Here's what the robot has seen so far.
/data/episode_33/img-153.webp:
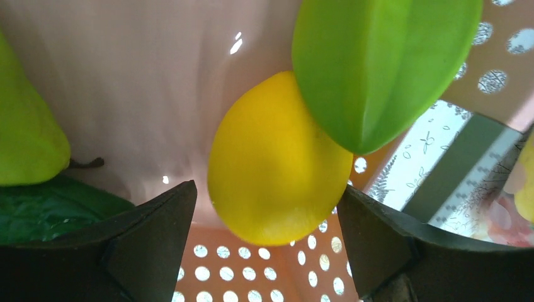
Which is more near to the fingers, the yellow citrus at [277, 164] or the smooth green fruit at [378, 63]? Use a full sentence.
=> Comparing distances from the fingertips to the yellow citrus at [277, 164] and to the smooth green fruit at [378, 63], the shorter one belongs to the yellow citrus.
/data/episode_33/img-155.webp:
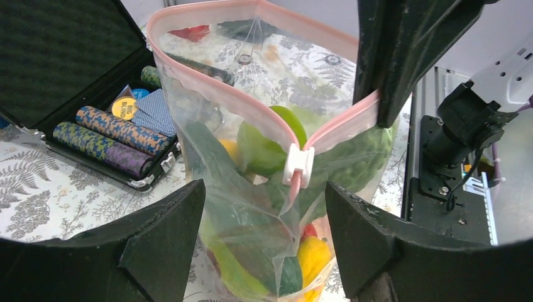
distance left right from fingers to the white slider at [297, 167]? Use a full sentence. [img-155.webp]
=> Measured left/right from the fingertips, the white slider at [297, 167] sits 0.5 inches to the right.
